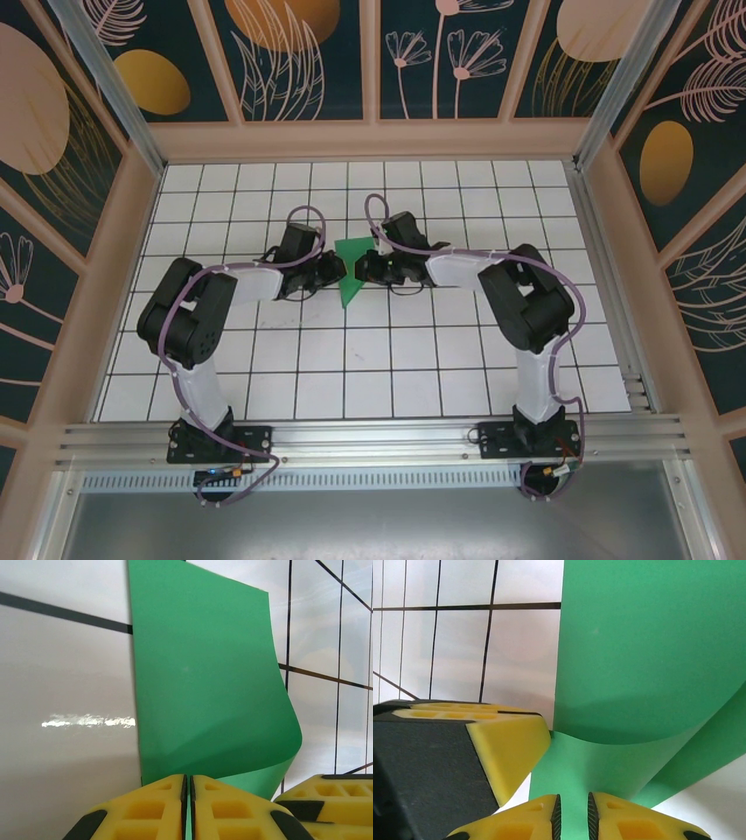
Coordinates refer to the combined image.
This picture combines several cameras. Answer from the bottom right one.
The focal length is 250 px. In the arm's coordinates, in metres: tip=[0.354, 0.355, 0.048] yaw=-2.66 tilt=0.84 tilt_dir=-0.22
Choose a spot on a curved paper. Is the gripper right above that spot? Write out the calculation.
Curved paper: pixel (652, 655)
Spot straight below the gripper: (611, 791)
Offset right in the picture ≈ 0.019 m
Offset up in the picture ≈ 0.059 m
Picture right, in the arm's axes = (cos(yaw), sin(yaw)) = (cos(-2.66), sin(-2.66)) = (-0.886, -0.463)
Picture up, in the arm's axes = (-sin(yaw), cos(yaw)) = (0.463, -0.886)
Move = offset right × picture right + offset up × picture up = 0.019 × (-0.886, -0.463) + 0.059 × (0.463, -0.886) = (0.010, -0.061) m
New position = tip + move = (0.354, 0.355) + (0.010, -0.061) = (0.364, 0.294) m
Length of the move = √(0.010² + (-0.061)²) = 0.062 m
Lined up (within 0.02 m)? 0.062 ≥ 0.02, so no
